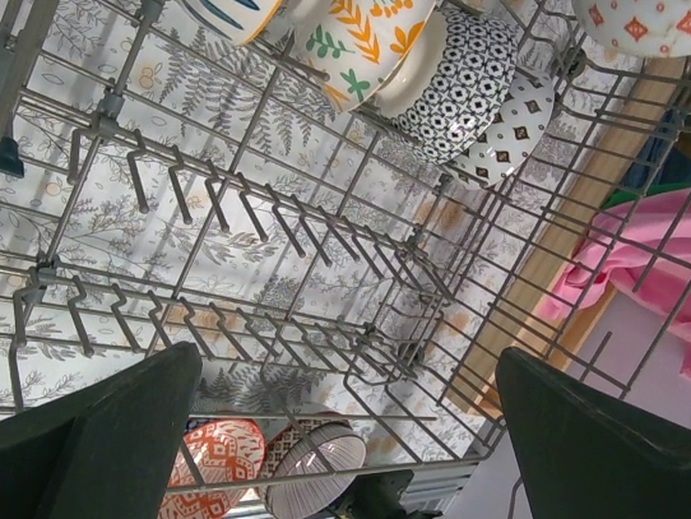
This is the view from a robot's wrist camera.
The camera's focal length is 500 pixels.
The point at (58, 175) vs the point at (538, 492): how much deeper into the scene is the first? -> 21.3 cm.
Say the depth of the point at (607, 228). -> 63.6 cm.
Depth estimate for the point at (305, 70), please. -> 28.1 cm.
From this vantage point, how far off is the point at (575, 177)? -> 69.4 cm.
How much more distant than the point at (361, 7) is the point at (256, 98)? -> 12.2 cm.
